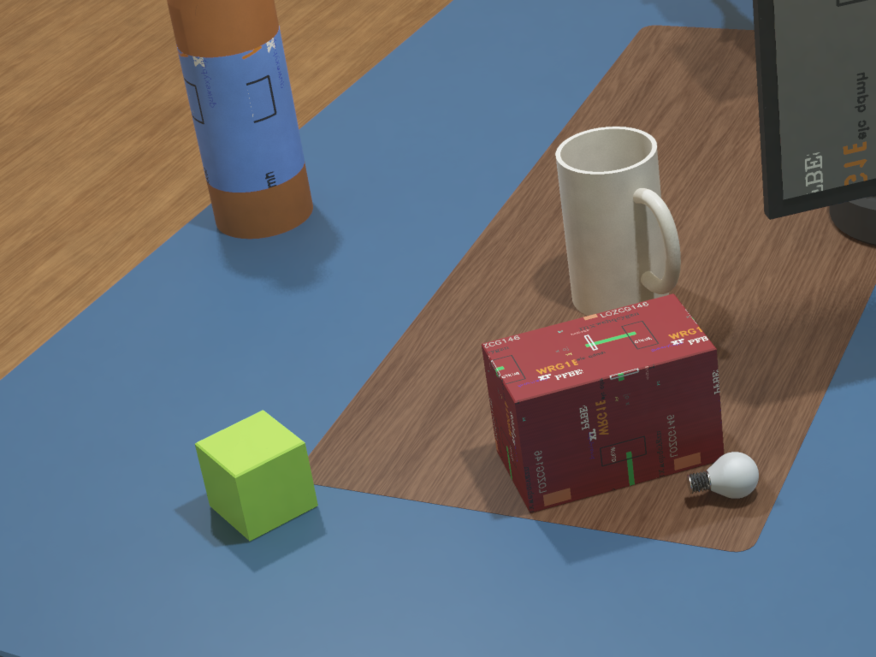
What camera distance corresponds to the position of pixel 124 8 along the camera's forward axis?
4487mm

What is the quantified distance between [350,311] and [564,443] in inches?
11.34

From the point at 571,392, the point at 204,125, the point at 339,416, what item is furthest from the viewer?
the point at 204,125

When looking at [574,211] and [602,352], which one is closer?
[602,352]

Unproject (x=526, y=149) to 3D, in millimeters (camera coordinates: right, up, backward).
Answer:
(70, 141, -1575)

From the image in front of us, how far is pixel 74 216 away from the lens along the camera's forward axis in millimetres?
3658

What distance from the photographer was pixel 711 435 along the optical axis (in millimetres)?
1184

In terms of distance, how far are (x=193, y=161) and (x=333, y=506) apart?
2639 mm

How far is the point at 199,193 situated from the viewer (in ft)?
12.029

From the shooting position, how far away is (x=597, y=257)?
4.335 ft

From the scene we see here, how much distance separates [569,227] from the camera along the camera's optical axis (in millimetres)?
1328

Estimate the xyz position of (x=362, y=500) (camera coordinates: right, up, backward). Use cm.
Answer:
(-4.6, -10.4, -121.2)

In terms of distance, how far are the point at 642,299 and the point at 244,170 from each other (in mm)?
328

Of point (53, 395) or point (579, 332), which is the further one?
point (53, 395)

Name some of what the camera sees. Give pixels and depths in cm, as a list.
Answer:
- box (604, 401): 115.1 cm
- mug (615, 220): 130.3 cm

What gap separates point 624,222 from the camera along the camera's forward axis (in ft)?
4.282

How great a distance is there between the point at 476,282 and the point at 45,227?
7.708 ft

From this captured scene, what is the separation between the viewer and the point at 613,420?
116.0 centimetres
